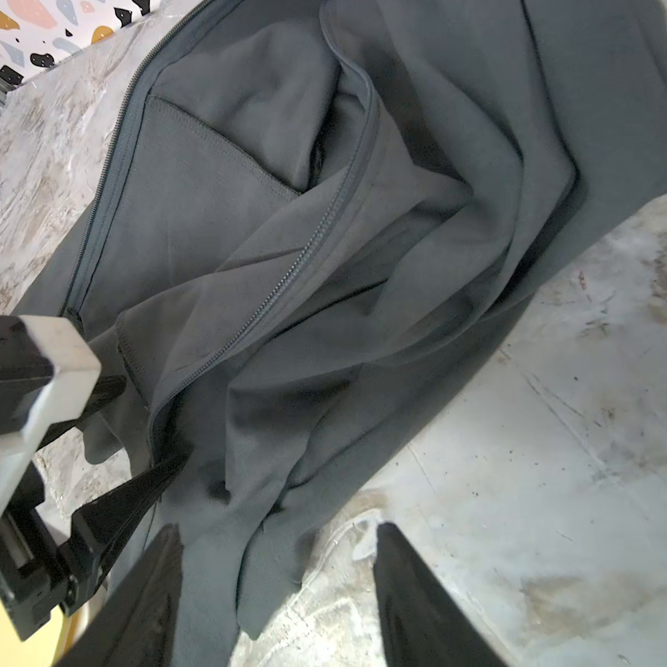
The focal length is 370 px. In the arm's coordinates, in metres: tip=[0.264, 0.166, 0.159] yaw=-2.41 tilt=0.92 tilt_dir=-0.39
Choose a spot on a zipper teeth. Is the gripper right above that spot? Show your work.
Zipper teeth: pixel (308, 248)
Going straight down, the gripper lands at: (399, 501)
Error right in the image ~ -0.003 m
Error up in the image ~ 0.098 m
Image right, in the arm's axes = (cos(yaw), sin(yaw)) = (cos(-2.41), sin(-2.41)) = (-0.744, -0.668)
Image up, in the arm's axes = (-sin(yaw), cos(yaw)) = (0.668, -0.744)
Move = error right * image right + error up * image up = -0.003 * (-0.744, -0.668) + 0.098 * (0.668, -0.744) = (0.068, -0.071) m
Target = tip + move = (0.264, 0.166) + (0.068, -0.071) = (0.332, 0.095) m
Distance to move = sqrt(0.068**2 + (-0.071)**2) = 0.098 m
Lined up (within 0.02 m)? 0.098 >= 0.02, so no
